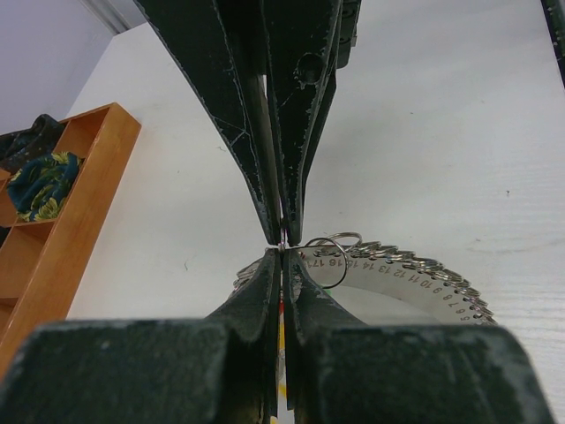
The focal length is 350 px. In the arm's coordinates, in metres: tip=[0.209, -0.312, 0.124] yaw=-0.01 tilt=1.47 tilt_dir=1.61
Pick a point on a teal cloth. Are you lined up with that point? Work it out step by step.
Teal cloth: pixel (40, 187)
Going straight down, the gripper lands at: (358, 318)
Error right in the image ≈ -0.351 m
Error up in the image ≈ 0.187 m
Image right, in the arm's axes = (cos(yaw), sin(yaw)) = (cos(-0.01), sin(-0.01)) = (1.000, -0.010)
Image up, in the arm's axes = (-sin(yaw), cos(yaw)) = (0.010, 1.000)
Move = error right * image right + error up * image up = -0.351 * (1.000, -0.010) + 0.187 * (0.010, 1.000) = (-0.349, 0.191) m
New position = tip + move = (0.209, -0.312) + (-0.349, 0.191) = (-0.140, -0.121) m
Length of the move = sqrt((-0.349)^2 + 0.191^2) = 0.398 m
Lined up (within 0.02 m)? 0.398 >= 0.02, so no
